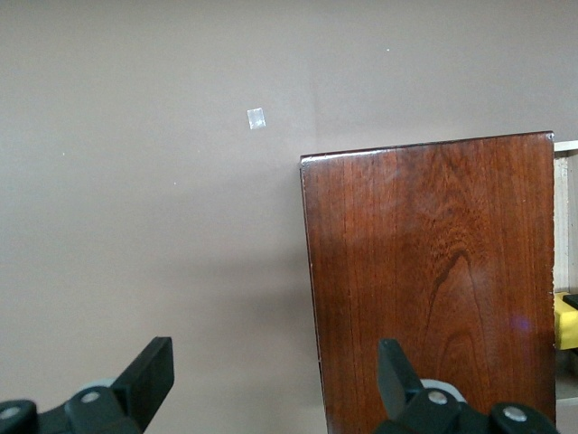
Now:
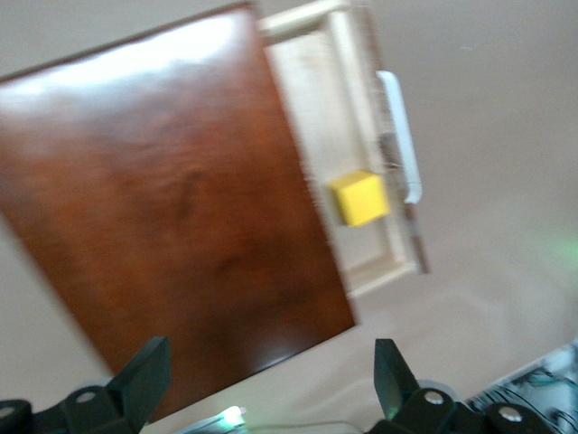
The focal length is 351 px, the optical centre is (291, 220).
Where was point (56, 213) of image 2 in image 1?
[348, 253]
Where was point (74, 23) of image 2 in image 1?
[343, 110]
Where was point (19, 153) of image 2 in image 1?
[344, 202]
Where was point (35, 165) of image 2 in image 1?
[350, 213]
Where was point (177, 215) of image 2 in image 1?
[434, 281]
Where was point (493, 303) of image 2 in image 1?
out of view
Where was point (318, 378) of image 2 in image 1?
out of view
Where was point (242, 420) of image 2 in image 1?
out of view
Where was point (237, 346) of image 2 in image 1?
hidden
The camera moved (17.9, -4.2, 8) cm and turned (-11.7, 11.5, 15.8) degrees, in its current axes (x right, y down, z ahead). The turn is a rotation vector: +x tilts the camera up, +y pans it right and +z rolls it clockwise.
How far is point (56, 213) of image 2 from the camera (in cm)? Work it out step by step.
Match in image 1: (348, 253)
Lens distortion: small
Without the rotation = (348, 253) rotated by (11.7, -11.5, -15.8) degrees = (275, 175)
Parallax in x = 275 - 56 = 219 px
Pixels from centre = 275 - 291 = -16 px
Depth = (focal length * move right - pixels from centre * move ahead) / parallax = (351 * 17.9 - (-16) * 8) / 219 = (6282.9 - (-128)) / 219 = 6410.9 / 219 = 29.3 cm
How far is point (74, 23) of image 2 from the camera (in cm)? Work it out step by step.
Match in image 1: (343, 110)
Lens distortion: small
Without the rotation = (343, 110) rotated by (11.7, -11.5, -15.8) degrees = (229, 24)
Parallax in x = 229 - 74 = 155 px
Pixels from centre = 229 - 291 = -62 px
Depth = (focal length * move right - pixels from centre * move ahead) / parallax = (351 * 17.9 - (-62) * 8) / 155 = (6282.9 - (-496)) / 155 = 6778.9 / 155 = 43.7 cm
